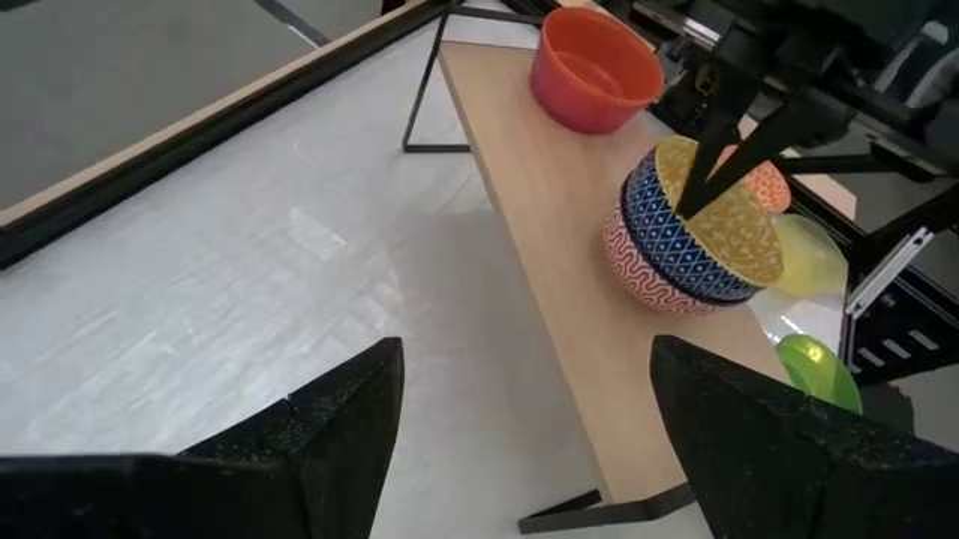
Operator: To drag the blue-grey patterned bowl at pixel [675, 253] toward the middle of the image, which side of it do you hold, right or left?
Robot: Left.
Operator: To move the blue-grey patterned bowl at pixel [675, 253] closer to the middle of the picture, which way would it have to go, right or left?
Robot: Left.
